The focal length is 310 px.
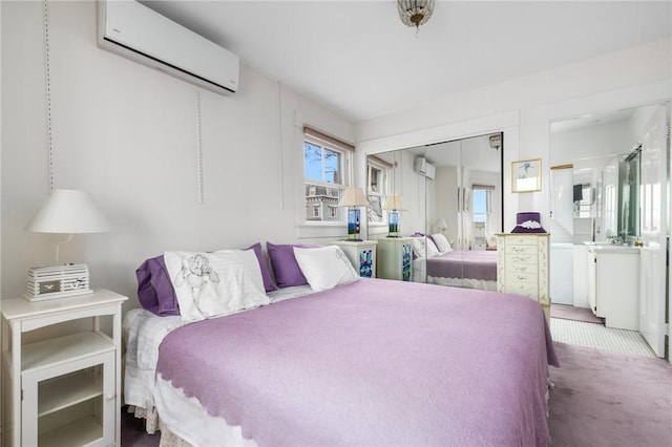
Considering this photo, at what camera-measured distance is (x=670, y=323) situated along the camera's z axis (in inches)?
100

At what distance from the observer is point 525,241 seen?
2916mm

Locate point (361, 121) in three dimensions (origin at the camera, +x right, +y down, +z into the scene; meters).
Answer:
(0.36, -1.43, 4.36)

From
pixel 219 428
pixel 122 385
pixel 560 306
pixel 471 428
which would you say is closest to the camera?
pixel 471 428

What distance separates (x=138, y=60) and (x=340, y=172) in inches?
103

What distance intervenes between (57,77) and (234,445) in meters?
2.15

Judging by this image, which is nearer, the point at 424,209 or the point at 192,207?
the point at 192,207

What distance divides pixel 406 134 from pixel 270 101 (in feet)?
5.81

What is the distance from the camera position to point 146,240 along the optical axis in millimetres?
2139

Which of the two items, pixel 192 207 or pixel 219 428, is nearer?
pixel 219 428

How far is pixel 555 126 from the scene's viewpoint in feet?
10.6

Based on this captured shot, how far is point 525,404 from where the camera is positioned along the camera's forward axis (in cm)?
95

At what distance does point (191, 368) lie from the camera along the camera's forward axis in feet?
4.27

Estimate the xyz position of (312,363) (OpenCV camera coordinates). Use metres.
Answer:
(-0.08, 0.50, 1.10)

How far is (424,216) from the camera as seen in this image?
388cm

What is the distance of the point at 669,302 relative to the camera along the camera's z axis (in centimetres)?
256

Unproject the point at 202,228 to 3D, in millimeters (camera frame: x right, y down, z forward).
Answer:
(-1068, 38, 2480)

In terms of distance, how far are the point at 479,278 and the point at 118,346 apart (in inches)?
128

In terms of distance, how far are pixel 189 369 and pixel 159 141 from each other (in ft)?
5.38

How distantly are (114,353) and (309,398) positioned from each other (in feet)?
3.77

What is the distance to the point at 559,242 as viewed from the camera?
436 centimetres

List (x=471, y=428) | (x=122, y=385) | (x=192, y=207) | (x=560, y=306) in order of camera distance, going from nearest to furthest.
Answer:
(x=471, y=428)
(x=122, y=385)
(x=192, y=207)
(x=560, y=306)
